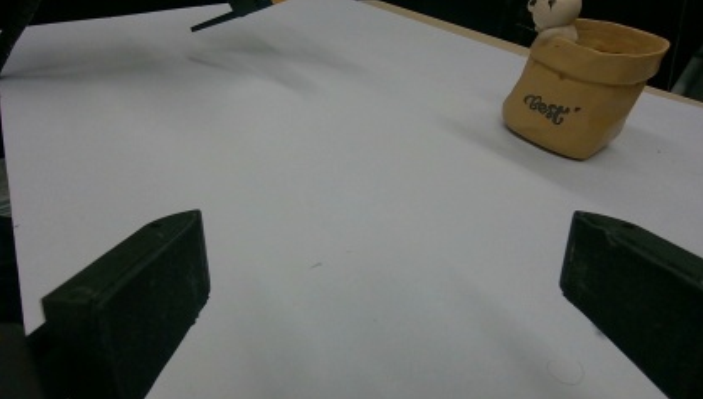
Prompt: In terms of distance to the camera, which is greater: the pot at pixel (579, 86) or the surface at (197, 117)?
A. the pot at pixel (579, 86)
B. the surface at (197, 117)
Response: B. the surface at (197, 117)

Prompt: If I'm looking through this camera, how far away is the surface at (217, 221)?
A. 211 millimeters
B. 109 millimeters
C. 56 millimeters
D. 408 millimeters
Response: A. 211 millimeters

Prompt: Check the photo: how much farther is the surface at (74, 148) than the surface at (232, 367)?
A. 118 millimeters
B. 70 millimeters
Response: A. 118 millimeters

